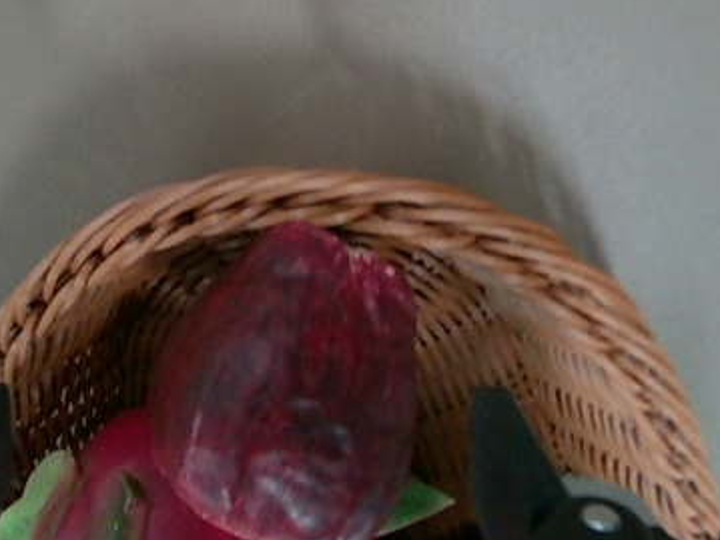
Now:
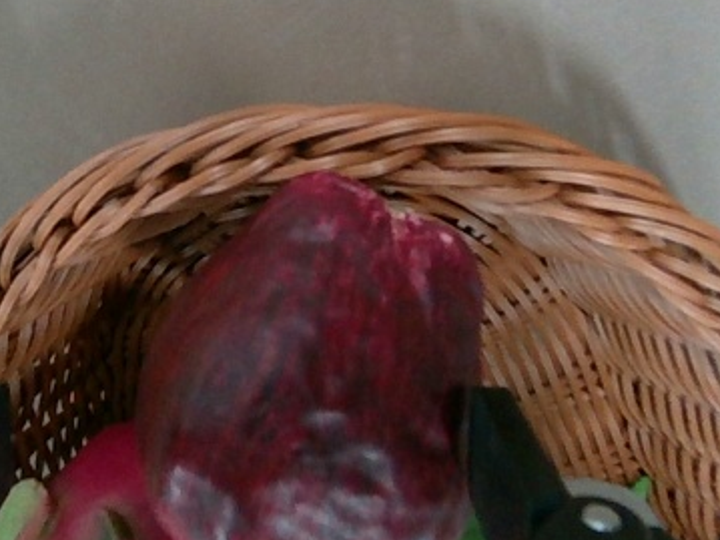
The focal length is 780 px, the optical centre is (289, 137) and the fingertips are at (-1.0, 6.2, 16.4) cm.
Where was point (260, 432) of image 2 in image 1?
[258, 415]
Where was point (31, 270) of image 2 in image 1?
[68, 288]
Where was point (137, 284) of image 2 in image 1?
[148, 298]
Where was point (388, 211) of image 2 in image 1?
[347, 252]
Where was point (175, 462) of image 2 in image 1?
[190, 439]
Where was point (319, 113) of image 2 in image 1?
[296, 176]
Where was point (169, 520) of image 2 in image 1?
[182, 483]
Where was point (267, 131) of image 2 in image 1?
[255, 189]
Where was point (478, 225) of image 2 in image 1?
[428, 259]
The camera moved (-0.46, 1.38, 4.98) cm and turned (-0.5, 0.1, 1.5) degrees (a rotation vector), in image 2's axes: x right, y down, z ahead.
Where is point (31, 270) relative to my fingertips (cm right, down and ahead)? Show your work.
Same point in image 1: (68, 288)
Lens distortion: small
Without the rotation = (68, 288) rotated by (0.5, -0.1, -1.5) degrees = (71, 287)
Parallax in x = 71 - 31 = 40 px
Pixels from centre = 71 - 289 = -218 px
Depth = (focal length * move right - pixels from centre * move ahead) / parallax = (780 * (-0.46) - (-218) * 4.98) / 40 = (-358.8 - (-1085.64)) / 40 = 726.84 / 40 = 18.2 cm
Right of the camera = (x - centre x) * depth / focal length = (31 - 289) * 18.2 / 780 = -6.0 cm
Down from the camera = (y - centre y) * depth / focal length = (270 - 137) * 18.2 / 780 = 3.1 cm
From the fingertips = (right, down, depth) - fingertips = (-6.0, 3.1, 18.2) - (-1.0, 6.2, 16.4) = (-5.0, -3.1, 1.8) cm
Between the fingers? no
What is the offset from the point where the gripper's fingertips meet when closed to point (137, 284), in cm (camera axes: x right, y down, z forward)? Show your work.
Same point in image 1: (148, 298)
Lens distortion: small
Without the rotation = (148, 298) rotated by (0.5, -0.1, -1.5) degrees = (151, 295)
Parallax in x = 151 - 137 = 14 px
Pixels from centre = 151 - 289 = -138 px
Depth = (focal length * move right - pixels from centre * move ahead) / parallax = (780 * (-0.46) - (-138) * 4.98) / 14 = (-358.8 - (-687.24)) / 14 = 328.44 / 14 = 23.5 cm
Right of the camera = (x - centre x) * depth / focal length = (137 - 289) * 23.5 / 780 = -4.6 cm
Down from the camera = (y - centre y) * depth / focal length = (284 - 137) * 23.5 / 780 = 4.4 cm
From the fingertips = (right, down, depth) - fingertips = (-4.6, 4.4, 23.5) - (-1.0, 6.2, 16.4) = (-3.6, -1.8, 7.1) cm
Between the fingers? no
